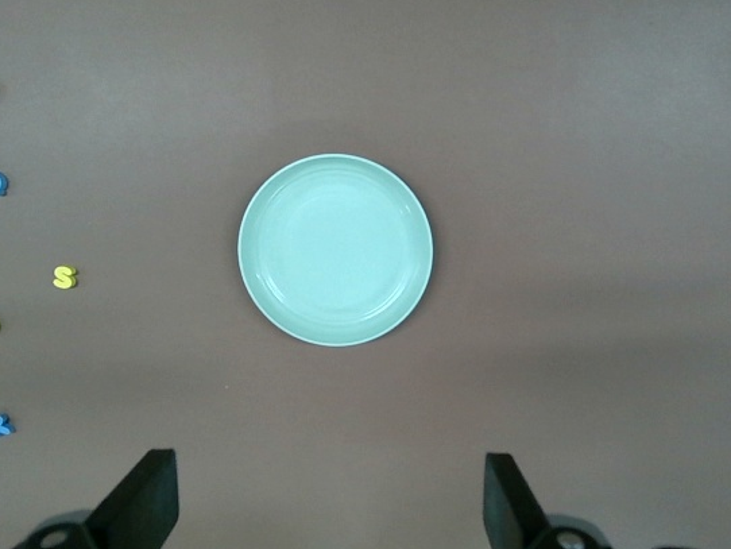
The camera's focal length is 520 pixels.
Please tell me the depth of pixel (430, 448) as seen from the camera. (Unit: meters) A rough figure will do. 0.60 m
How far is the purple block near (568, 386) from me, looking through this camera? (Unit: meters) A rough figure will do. I can't find the purple block in this picture.
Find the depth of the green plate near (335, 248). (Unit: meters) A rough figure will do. 0.55 m
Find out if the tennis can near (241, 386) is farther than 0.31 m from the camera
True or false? I can't find the tennis can in this picture.
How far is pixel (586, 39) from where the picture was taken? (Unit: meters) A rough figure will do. 0.51 m
